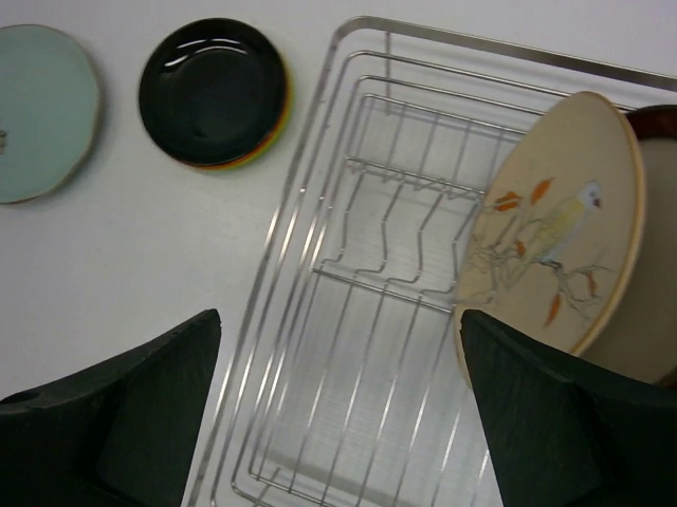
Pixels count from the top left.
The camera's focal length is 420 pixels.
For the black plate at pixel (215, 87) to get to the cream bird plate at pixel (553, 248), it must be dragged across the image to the right.
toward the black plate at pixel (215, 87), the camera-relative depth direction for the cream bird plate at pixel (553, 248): farther
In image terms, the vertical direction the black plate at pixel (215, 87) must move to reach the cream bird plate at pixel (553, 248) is down.
